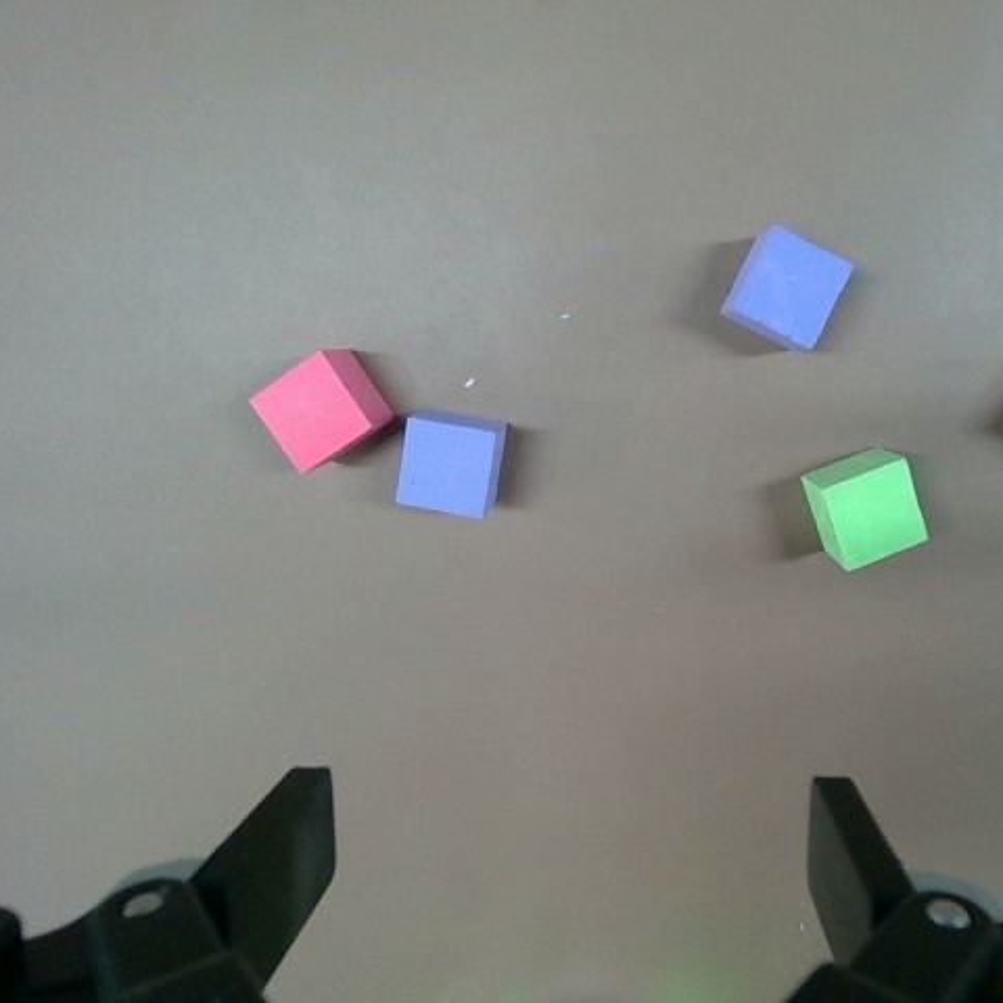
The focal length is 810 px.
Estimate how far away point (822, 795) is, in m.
0.139
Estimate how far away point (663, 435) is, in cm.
59.3
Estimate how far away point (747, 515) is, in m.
0.605
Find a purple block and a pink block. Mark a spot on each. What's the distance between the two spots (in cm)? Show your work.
Purple block: pixel (790, 283), depth ≈ 51.3 cm
Pink block: pixel (320, 406), depth ≈ 52.7 cm
Offset in the image plane ≈ 31.3 cm
Depth offset = 52.7 - 51.3 = 1.4 cm
Total distance = √(offset in the image plane² + depth offset²) = √(31.3² + 1.4²) = 31.3 cm
